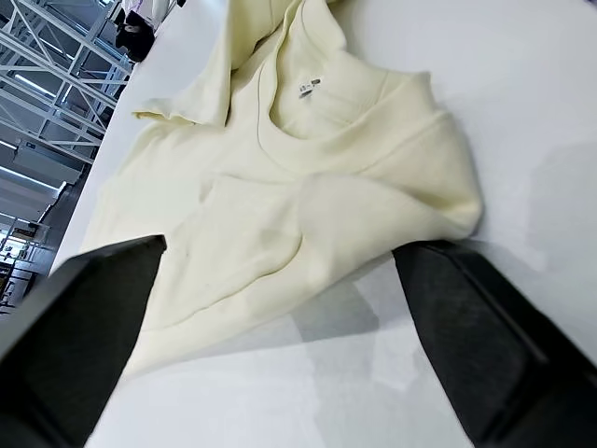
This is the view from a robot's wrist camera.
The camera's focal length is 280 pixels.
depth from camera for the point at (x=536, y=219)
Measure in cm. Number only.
8.2

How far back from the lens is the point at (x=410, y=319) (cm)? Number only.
9.4

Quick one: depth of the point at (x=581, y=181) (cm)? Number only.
7.8

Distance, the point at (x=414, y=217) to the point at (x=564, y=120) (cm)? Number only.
6.2

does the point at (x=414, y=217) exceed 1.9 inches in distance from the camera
yes

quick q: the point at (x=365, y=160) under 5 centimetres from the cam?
no

